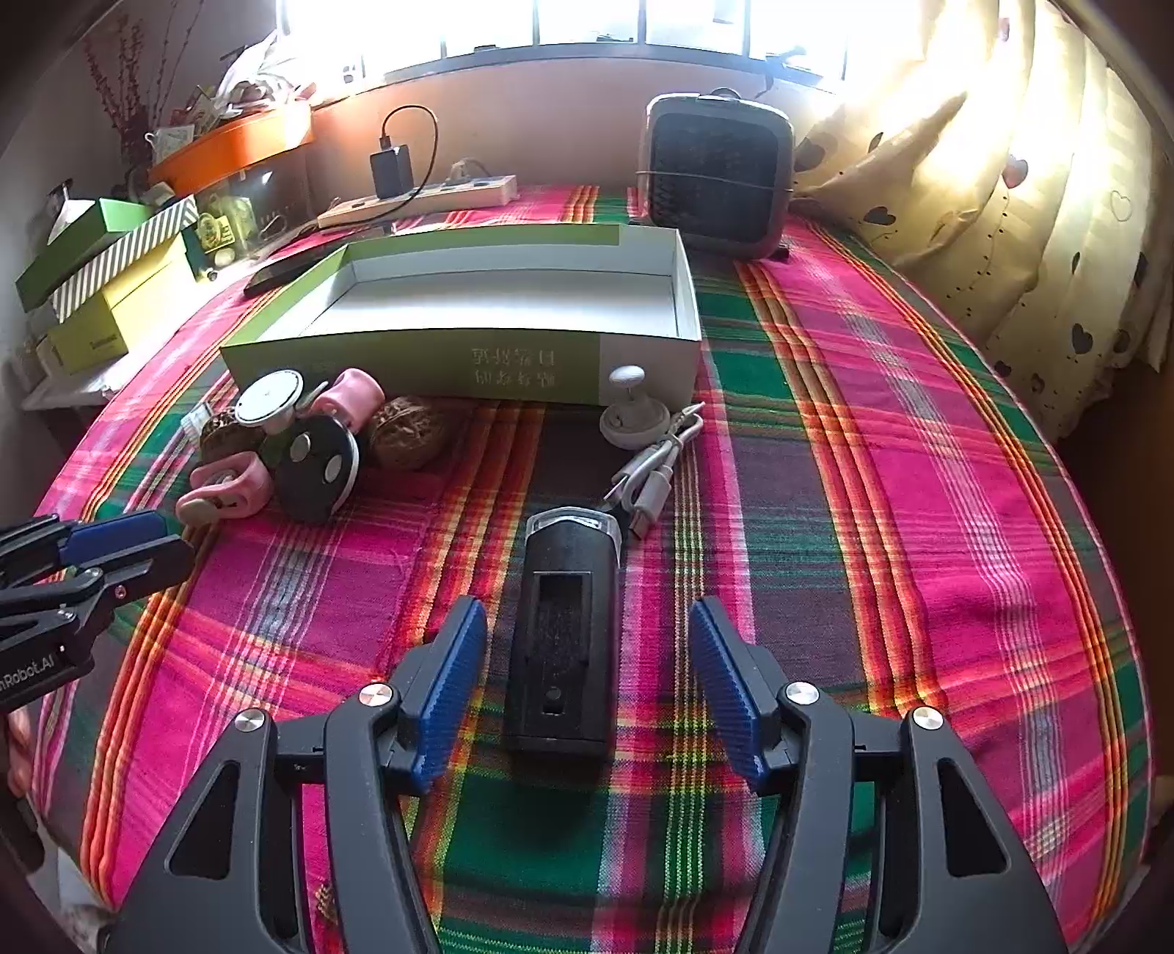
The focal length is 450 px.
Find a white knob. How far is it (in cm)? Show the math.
Pixel: (632, 419)
Opposite edges: (599, 428), (649, 396)
Apparent span = sqrt((649 - 599)**2 + (428 - 396)**2) = 59 px
Actual span ~ 2.2 cm
Depth = focal length * actual span / apparent span = 450 * 2.2 / 59 = 16.8 cm
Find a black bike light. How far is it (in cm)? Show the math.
Pixel: (566, 624)
Opposite edges: (514, 627), (618, 636)
Apparent span = sqrt((618 - 514)**2 + (636 - 627)**2) = 104 px
Actual span ~ 2.5 cm
Depth = focal length * actual span / apparent span = 450 * 2.5 / 104 = 10.8 cm
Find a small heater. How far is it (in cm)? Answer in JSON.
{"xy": [716, 184], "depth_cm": 26.5}
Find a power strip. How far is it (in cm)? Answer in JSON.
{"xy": [419, 202], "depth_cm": 42.4}
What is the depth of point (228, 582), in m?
0.131
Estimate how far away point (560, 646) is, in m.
0.100
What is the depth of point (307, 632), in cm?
12.1
